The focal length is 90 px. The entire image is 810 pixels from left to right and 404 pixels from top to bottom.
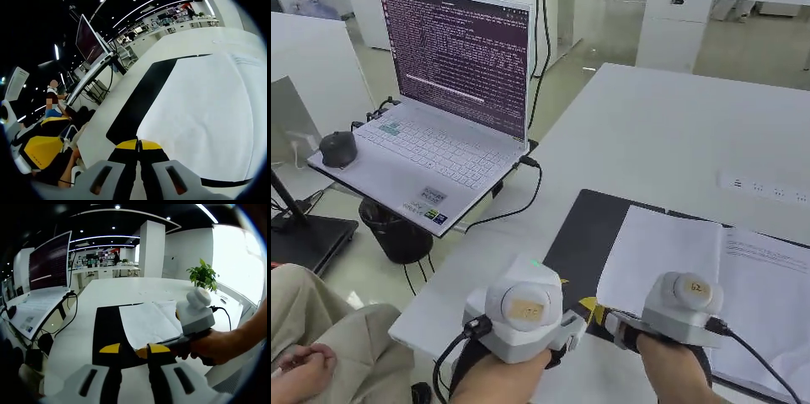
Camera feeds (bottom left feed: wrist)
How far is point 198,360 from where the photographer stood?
17.3 centimetres

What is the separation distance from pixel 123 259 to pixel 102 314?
5.839m

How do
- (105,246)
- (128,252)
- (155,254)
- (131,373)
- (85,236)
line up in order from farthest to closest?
(128,252), (105,246), (85,236), (155,254), (131,373)

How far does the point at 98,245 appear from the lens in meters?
5.153

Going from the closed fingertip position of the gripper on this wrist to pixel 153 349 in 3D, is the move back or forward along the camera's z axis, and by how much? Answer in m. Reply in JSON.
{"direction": "back", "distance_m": 0.024}

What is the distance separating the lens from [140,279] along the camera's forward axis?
1038mm

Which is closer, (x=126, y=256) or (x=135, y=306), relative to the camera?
(x=135, y=306)

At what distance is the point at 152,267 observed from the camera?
2.826 meters

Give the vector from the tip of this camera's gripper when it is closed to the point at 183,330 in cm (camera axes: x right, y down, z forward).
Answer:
(7.7, -1.4, 0.9)

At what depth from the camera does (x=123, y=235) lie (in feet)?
12.770

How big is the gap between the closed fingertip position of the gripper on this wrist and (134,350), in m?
0.135

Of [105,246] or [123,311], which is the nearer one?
[123,311]

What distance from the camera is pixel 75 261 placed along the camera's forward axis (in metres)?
4.489

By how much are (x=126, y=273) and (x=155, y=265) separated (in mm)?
2459

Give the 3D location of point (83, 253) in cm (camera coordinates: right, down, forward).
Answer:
(-388.9, -387.5, 507.8)

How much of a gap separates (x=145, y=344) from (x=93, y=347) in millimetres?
162

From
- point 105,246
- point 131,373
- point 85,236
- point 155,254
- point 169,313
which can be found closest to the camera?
point 131,373

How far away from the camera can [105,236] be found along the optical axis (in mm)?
3662

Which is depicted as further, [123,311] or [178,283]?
[178,283]

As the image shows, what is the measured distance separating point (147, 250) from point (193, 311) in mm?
2979

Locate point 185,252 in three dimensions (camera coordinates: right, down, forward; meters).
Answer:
(1.817, -1.833, 2.378)

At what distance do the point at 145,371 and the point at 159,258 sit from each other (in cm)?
324.0

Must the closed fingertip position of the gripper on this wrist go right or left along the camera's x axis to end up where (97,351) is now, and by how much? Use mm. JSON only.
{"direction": "left", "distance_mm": 112}

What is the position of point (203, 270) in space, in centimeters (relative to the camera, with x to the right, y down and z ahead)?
(75.9, -36.6, 68.5)

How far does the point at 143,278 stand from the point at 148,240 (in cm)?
214.1

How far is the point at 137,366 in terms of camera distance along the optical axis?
0.603 ft

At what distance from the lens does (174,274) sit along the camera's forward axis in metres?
3.076
